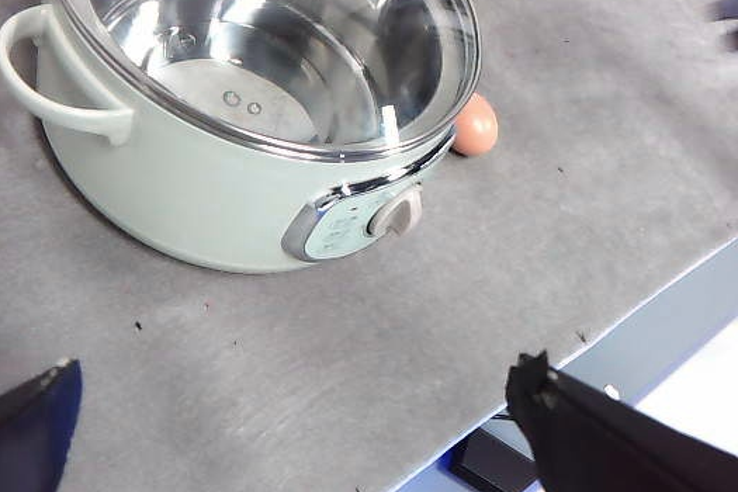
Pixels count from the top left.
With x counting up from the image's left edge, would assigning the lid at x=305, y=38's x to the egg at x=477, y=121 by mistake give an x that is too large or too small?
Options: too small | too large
too small
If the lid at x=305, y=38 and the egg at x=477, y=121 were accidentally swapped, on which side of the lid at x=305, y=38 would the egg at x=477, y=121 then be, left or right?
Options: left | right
left
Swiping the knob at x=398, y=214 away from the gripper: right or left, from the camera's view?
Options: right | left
right
